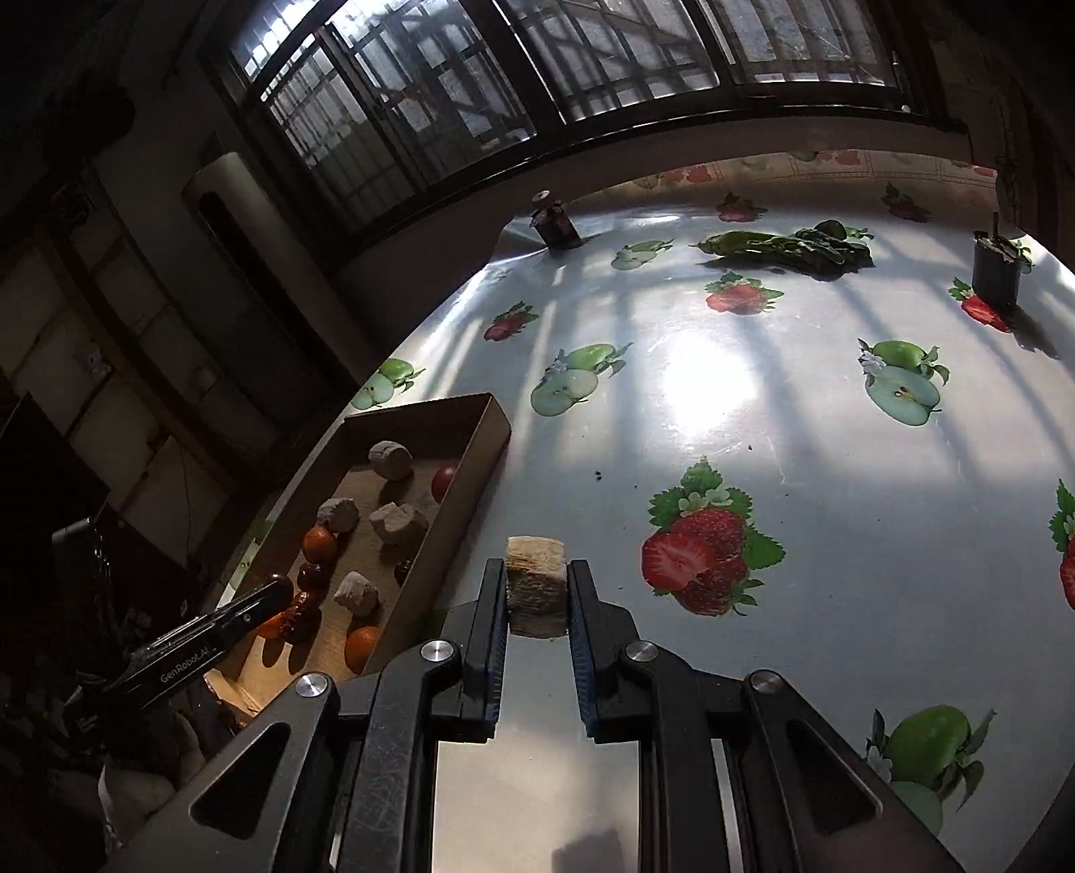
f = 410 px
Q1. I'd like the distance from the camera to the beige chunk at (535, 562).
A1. 4.3 inches from the camera.

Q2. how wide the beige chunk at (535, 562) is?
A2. Approximately 0.6 inches.

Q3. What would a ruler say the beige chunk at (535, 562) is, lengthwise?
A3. 1.1 inches or so.

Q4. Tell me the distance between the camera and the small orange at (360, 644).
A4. Approximately 8.2 inches.

